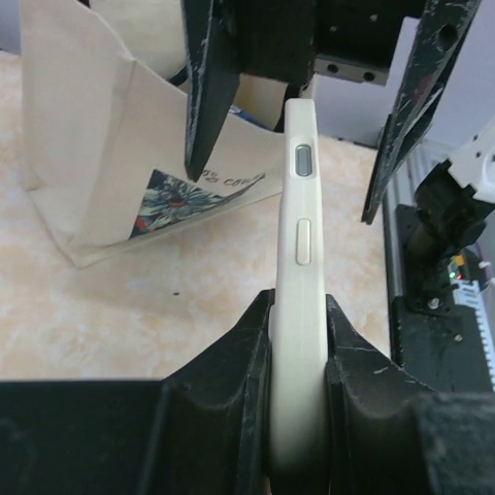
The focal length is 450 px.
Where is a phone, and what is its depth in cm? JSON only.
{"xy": [298, 315], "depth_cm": 10.4}
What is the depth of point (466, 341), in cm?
56.0
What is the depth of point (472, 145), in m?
0.507
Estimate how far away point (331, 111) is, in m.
0.833
